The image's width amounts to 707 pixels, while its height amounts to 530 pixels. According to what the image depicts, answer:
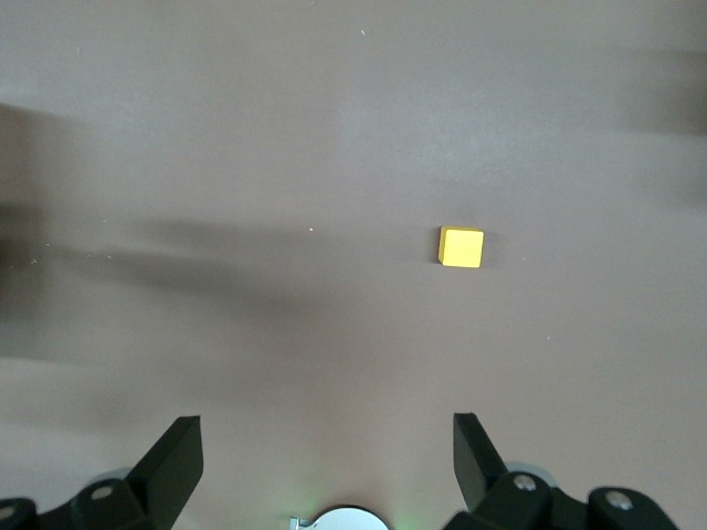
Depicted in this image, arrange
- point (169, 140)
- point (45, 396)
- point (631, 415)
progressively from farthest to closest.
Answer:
1. point (45, 396)
2. point (631, 415)
3. point (169, 140)

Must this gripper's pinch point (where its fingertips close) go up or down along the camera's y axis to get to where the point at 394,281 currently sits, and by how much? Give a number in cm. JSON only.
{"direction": "up", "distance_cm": 3.9}

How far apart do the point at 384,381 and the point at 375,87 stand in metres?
0.433

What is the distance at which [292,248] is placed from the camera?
0.633 metres

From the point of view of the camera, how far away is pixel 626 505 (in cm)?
9.3

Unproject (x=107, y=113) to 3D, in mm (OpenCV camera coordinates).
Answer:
(-356, -220, 606)

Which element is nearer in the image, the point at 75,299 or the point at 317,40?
the point at 317,40

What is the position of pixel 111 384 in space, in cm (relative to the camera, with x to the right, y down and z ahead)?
(-40.3, 19.4, 69.7)

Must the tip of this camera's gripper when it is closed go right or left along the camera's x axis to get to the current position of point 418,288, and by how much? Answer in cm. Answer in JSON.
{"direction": "right", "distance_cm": 10.3}

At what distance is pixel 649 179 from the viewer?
586 mm

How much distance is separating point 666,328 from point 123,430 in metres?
0.877

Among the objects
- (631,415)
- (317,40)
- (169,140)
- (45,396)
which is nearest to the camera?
(317,40)

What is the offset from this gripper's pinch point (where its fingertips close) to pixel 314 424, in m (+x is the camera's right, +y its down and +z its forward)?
(-0.057, 0.197, 0.529)

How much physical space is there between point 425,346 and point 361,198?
0.801 feet

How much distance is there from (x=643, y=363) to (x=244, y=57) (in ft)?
2.403

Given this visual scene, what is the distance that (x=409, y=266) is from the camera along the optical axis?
63.0cm

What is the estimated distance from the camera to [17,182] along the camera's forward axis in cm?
63.5

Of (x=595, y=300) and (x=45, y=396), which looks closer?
(x=595, y=300)

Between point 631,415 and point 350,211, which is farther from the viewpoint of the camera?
point 631,415

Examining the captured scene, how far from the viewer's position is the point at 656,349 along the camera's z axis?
635 millimetres

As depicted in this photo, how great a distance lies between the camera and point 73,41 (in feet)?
1.929

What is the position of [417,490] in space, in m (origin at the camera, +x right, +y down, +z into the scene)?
(0.101, 0.374, 0.708)

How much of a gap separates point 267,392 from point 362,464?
19.8cm

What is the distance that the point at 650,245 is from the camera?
60.4cm

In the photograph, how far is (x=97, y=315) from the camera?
673 millimetres

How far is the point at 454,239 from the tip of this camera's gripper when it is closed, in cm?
44.3

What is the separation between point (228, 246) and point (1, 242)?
35.9 centimetres
